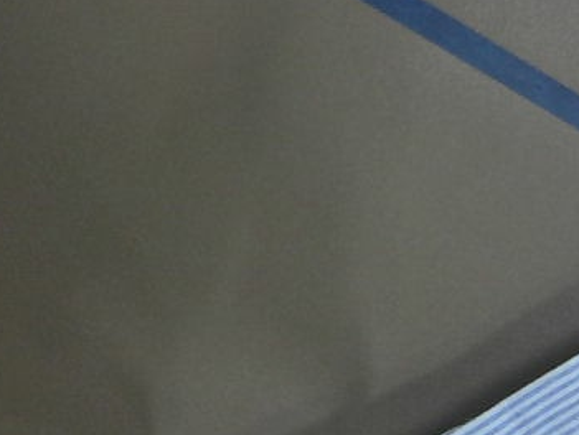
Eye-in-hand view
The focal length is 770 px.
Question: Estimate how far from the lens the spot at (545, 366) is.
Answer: 0.215m

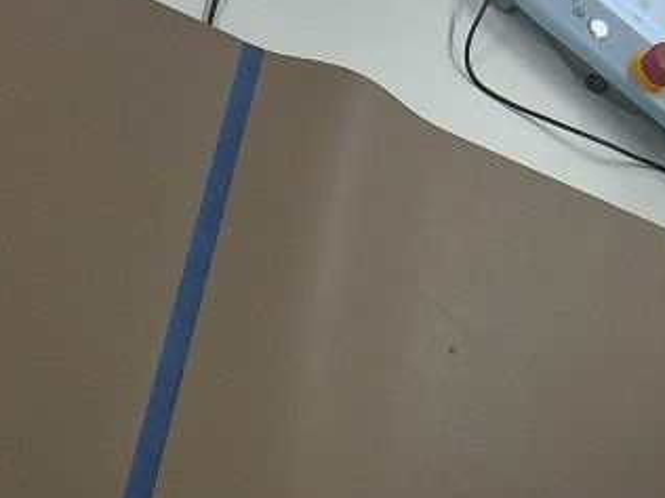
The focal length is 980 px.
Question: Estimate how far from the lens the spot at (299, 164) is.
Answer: 0.436m

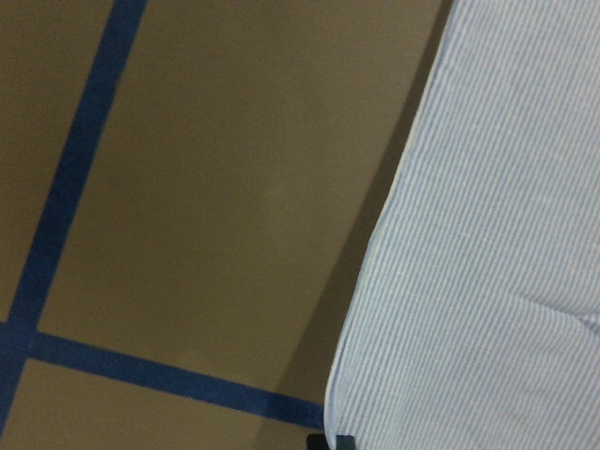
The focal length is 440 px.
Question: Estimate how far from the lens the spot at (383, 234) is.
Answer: 0.167m

